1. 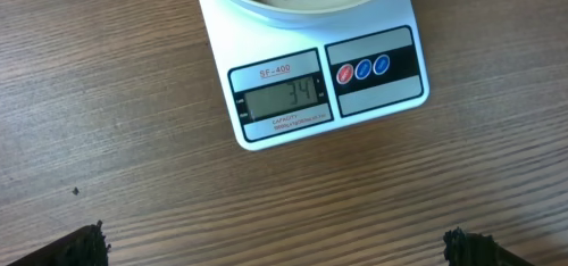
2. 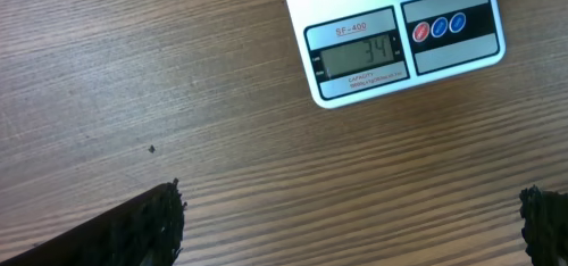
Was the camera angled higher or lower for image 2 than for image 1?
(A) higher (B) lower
(B) lower
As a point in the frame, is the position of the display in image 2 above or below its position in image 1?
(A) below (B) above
(B) above
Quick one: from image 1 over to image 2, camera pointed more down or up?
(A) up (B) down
(B) down
